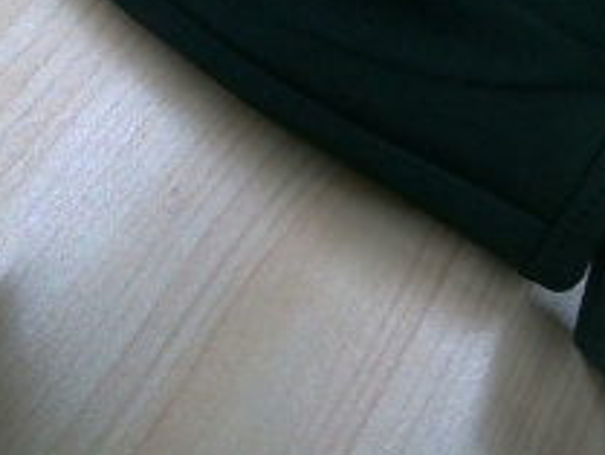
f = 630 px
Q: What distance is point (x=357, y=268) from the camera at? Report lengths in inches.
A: 3.9
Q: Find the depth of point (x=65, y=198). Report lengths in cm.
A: 9.9
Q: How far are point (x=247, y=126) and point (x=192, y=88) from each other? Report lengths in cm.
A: 1.2
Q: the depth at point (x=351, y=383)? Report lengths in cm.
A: 9.3
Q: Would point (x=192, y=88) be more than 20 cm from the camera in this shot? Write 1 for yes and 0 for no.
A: 0
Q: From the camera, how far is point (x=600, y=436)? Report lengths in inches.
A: 3.7
